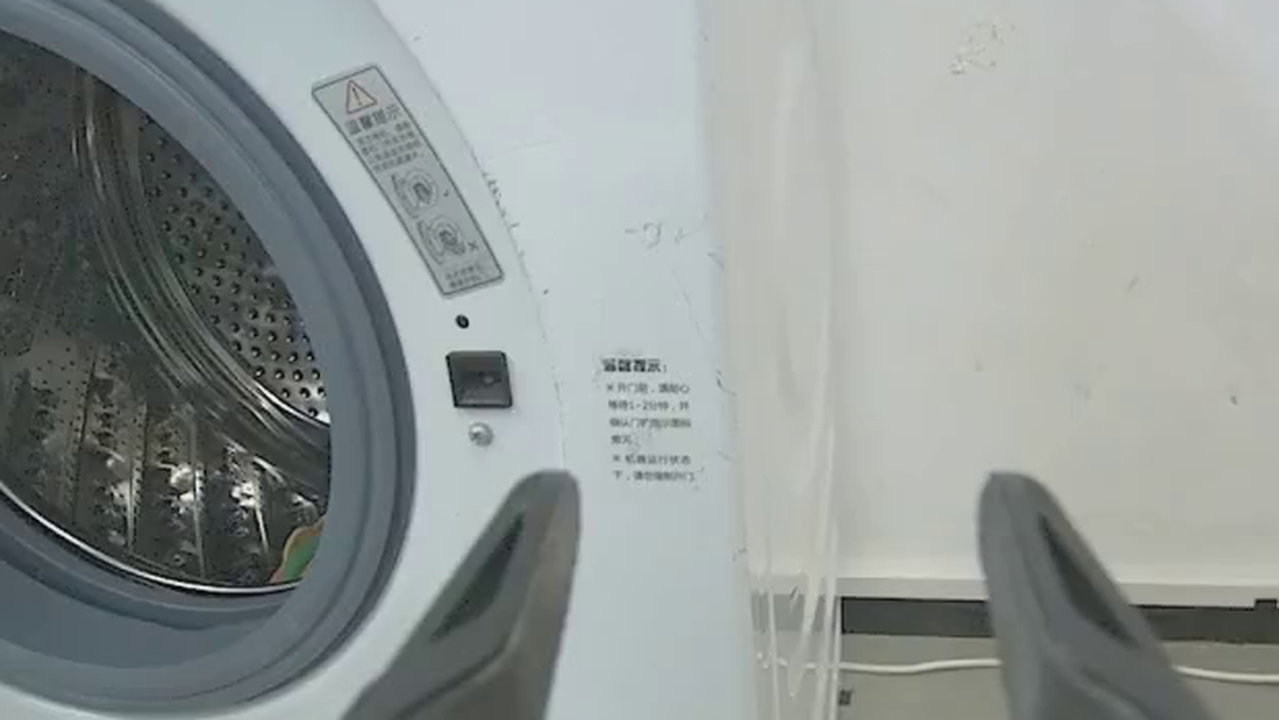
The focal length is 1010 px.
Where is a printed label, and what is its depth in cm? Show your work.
Location: (368, 110)
Opposite edges: (345, 77), (481, 286)
Size in pixels = √((481 - 345)² + (286 - 77)²) = 249 px
Real size ≈ 8.1 cm
Distance from the camera = focal length · real size / size in pixels = 1010 · 8.1 / 249 = 32.9 cm
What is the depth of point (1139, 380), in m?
0.862
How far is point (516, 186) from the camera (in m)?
0.322
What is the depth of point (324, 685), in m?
0.451
